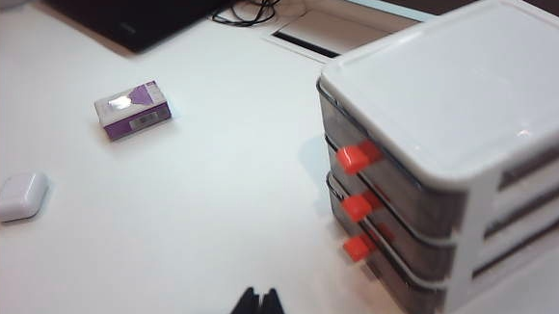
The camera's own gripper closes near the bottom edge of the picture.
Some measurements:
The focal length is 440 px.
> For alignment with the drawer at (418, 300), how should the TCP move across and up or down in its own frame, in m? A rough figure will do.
0.09 metres to the right, 0.18 metres down.
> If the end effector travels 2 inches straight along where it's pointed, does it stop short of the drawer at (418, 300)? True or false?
True.
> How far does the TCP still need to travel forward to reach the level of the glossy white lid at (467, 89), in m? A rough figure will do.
0.19 metres.
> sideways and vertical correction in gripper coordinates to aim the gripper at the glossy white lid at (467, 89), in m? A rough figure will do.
0.11 metres to the right, 0.04 metres down.
